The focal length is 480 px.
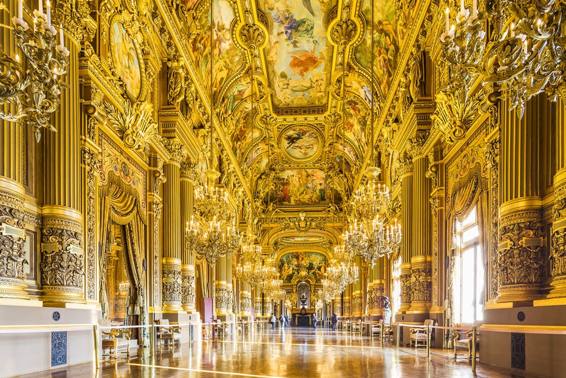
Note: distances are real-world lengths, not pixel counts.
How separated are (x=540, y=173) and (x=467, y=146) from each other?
13.4 ft

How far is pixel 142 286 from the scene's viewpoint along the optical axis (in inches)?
505

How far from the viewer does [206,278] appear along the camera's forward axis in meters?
21.2

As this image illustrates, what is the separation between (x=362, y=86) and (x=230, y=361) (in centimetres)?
1503

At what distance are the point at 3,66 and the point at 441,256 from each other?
1200cm

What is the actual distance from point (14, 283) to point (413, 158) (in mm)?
11772

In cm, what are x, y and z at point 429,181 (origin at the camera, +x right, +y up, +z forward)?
(448, 22, 1451)

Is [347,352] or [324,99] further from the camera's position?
[324,99]

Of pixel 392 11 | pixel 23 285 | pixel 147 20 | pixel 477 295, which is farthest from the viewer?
pixel 392 11

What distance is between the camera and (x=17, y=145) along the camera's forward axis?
714 centimetres

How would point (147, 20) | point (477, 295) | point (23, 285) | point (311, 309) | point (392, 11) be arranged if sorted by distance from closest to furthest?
1. point (23, 285)
2. point (477, 295)
3. point (147, 20)
4. point (392, 11)
5. point (311, 309)

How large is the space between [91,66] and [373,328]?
16.9 m

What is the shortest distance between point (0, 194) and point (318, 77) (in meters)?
17.8

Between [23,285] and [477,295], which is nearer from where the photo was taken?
[23,285]

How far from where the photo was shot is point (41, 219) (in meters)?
8.17

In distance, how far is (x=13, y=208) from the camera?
686 cm

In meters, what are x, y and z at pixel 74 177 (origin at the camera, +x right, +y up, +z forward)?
(-3.82, 0.20, 8.70)

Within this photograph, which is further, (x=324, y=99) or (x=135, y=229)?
(x=324, y=99)

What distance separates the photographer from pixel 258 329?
33.1 meters

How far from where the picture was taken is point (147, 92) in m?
13.4

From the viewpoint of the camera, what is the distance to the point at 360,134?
25.7 meters

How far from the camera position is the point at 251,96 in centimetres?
2230

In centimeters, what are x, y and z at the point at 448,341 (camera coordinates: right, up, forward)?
(431, -398, 1241)
